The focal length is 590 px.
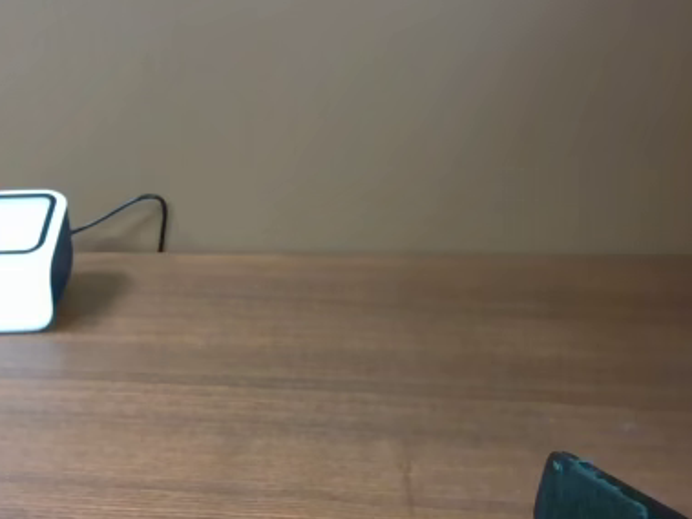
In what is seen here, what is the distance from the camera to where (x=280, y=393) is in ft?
1.362

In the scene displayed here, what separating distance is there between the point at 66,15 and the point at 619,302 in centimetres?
56.9

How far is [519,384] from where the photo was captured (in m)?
0.446

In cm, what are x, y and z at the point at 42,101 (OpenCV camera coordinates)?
(-30.1, -15.8, 54.9)

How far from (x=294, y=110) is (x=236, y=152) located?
0.072 meters

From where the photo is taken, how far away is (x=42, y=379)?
16.07 inches

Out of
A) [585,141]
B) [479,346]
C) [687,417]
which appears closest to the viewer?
[687,417]

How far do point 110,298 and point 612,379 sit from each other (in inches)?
16.33

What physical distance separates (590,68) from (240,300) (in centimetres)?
39.0

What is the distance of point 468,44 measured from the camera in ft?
1.867

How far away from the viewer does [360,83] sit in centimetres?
57.3

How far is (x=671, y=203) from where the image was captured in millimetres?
658

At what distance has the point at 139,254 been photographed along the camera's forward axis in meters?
0.612

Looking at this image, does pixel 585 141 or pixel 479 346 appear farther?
pixel 585 141

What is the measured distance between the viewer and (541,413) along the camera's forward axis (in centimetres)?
41.7

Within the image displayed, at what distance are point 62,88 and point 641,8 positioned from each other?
0.539 meters

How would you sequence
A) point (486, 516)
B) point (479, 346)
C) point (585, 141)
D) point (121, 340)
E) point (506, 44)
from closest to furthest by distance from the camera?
1. point (486, 516)
2. point (121, 340)
3. point (479, 346)
4. point (506, 44)
5. point (585, 141)

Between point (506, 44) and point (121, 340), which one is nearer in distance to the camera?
point (121, 340)

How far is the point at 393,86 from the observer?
57.8cm

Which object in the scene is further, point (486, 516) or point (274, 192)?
point (274, 192)

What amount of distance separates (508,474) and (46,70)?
523 millimetres

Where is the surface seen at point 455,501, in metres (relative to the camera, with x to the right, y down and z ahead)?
(0.059, 0.135, 0.342)

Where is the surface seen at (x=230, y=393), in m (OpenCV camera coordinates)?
(-0.082, 0.095, 0.411)
